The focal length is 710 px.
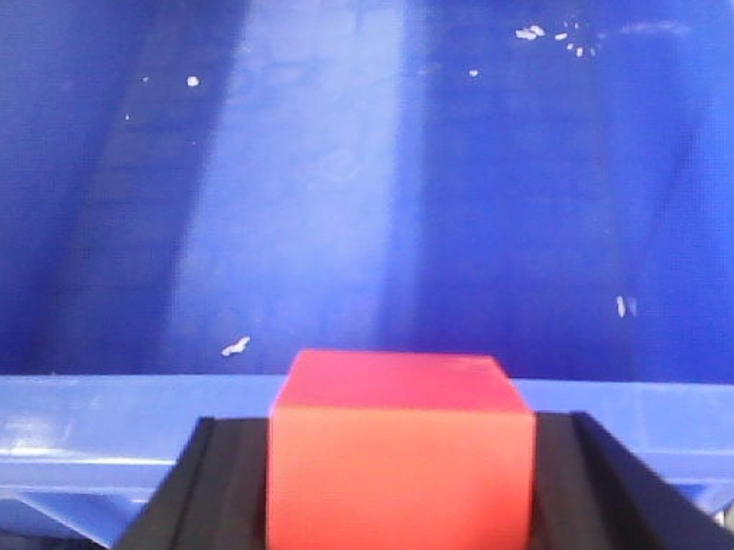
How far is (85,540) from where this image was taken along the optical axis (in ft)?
1.02

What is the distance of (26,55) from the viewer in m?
0.39

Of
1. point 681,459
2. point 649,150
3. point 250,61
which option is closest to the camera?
point 681,459

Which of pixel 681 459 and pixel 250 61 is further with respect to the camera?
pixel 250 61

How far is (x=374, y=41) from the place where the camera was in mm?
507

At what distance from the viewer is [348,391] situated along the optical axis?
0.10 meters

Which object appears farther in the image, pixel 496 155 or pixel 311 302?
pixel 496 155

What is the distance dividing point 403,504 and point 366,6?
19.50 inches

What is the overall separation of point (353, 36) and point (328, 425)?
18.24 inches

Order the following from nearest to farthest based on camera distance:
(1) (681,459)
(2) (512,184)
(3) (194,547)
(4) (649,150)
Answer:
1. (3) (194,547)
2. (1) (681,459)
3. (4) (649,150)
4. (2) (512,184)

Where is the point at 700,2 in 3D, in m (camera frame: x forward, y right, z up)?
(0.266, 0.125, 0.102)

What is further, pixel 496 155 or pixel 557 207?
pixel 496 155

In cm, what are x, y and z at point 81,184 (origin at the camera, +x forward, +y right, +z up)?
(43.9, -17.1, 5.5)

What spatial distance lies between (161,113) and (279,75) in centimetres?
8.3

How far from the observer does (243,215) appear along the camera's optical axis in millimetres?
427

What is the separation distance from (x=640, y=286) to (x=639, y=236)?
26 mm

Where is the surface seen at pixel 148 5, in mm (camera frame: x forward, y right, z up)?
(529, -159, 197)

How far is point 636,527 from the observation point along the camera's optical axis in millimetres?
80

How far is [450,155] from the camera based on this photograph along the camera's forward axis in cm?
43.7

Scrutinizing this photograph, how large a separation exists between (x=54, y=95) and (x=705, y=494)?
1.248ft

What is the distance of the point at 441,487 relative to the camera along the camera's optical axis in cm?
9.0

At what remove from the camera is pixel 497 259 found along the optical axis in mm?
390

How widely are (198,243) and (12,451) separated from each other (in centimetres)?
25.7
